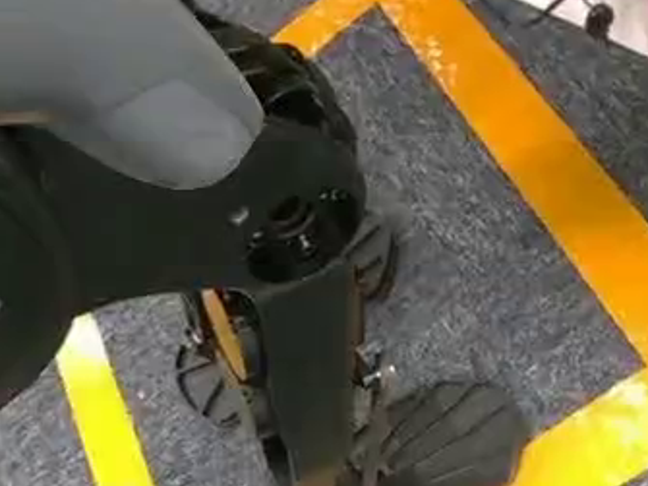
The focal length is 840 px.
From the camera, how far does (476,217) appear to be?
66.1cm

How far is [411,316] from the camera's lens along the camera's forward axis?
2.124 ft

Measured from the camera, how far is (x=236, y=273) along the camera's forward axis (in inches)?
12.05

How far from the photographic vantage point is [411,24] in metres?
0.759

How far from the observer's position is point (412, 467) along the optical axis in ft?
1.929

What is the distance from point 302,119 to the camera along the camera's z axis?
0.983ft

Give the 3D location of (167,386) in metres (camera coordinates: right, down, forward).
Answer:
(-0.137, 0.125, 0.714)

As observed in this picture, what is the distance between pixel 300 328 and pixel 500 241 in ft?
1.062

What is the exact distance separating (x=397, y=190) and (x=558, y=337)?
181 millimetres

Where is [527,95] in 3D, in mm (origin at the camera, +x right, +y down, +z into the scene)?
(157, -113, 688)

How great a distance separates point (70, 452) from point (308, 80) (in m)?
0.534

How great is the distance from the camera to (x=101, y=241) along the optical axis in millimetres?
254

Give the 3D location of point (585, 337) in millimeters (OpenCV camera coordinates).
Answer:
(179, 67, 592)

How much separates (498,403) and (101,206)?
408 mm

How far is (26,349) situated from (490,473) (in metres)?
0.425

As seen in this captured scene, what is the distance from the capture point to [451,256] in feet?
2.151

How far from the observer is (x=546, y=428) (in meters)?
0.575

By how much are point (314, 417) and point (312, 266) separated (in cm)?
11.7
